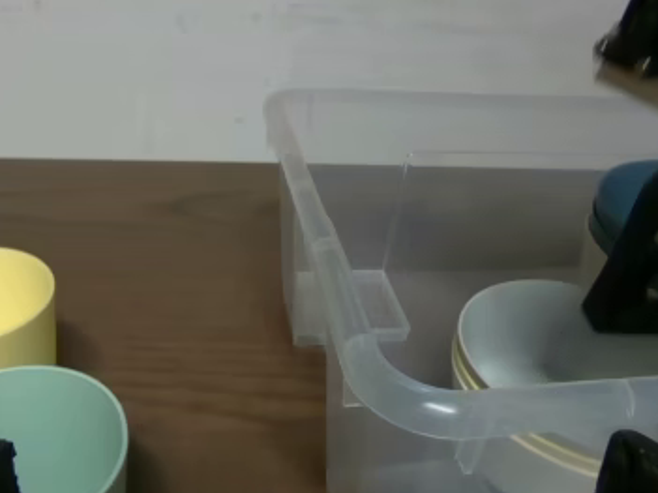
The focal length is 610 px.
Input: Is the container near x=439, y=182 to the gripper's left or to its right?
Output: right
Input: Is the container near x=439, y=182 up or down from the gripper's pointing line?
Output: down
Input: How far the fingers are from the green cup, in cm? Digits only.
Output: 17.1
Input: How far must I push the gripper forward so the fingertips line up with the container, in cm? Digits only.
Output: 32.5
